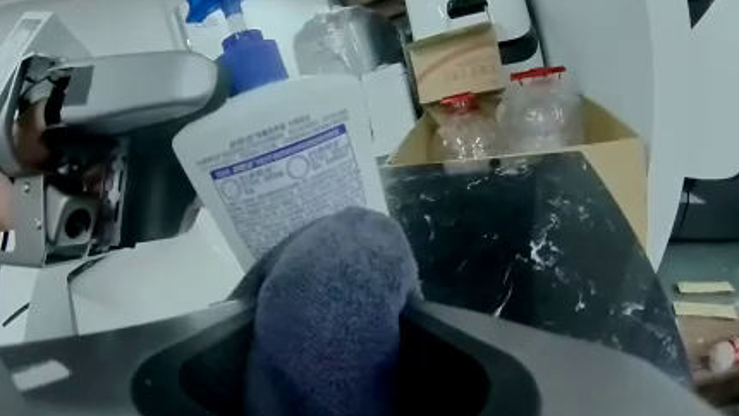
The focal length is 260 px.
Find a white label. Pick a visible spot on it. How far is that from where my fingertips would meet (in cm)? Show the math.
Where the fingertips would meet: pixel (321, 294), depth: about 10.7 cm
White label: pixel (287, 176), depth: about 10.5 cm
Forward = object depth - fingertip depth = 10.5 - 10.7 = -0.2 cm
Right of the fingertips: about -1.3 cm
Down from the fingertips: about -5.1 cm
Straight-line distance = sqrt(forward^2 + right^2 + down^2) = sqrt((-0.2)^2 + (-1.3)^2 + (-5.1)^2) = 5.3 cm
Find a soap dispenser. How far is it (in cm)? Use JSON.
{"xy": [246, 62], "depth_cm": 10.1}
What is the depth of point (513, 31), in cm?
83.3
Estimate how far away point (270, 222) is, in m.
0.109
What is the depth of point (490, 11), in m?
0.833
